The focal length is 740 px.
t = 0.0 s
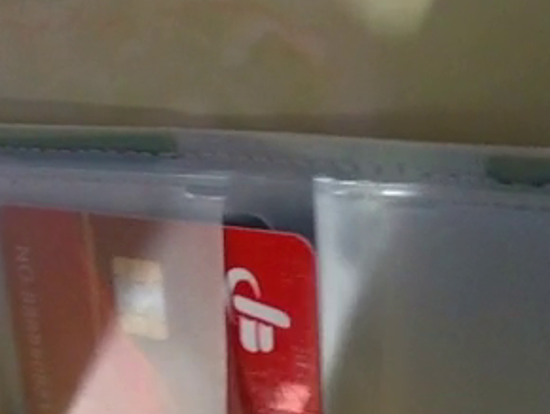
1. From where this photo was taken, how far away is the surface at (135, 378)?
4.1 inches
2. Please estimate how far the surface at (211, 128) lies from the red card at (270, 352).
1.2 inches
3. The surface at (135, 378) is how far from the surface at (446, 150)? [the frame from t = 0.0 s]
2.2 inches
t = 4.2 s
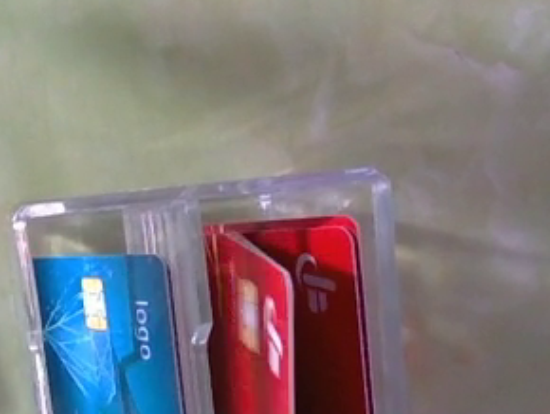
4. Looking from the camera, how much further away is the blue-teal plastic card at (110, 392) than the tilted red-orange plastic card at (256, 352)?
1.1 inches
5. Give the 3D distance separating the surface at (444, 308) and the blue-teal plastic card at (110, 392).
3.3 inches
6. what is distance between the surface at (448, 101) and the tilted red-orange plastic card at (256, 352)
3.5 inches
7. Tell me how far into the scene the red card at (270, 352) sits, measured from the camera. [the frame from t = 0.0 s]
3.6 inches
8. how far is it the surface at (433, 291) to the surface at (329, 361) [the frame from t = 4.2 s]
2.5 inches
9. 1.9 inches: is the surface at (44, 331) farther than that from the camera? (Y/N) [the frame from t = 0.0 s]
Y
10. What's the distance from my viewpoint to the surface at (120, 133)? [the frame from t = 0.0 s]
4.2 inches
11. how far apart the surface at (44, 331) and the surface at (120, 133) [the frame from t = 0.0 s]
1.3 inches
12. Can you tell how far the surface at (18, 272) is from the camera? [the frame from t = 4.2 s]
7.1 inches
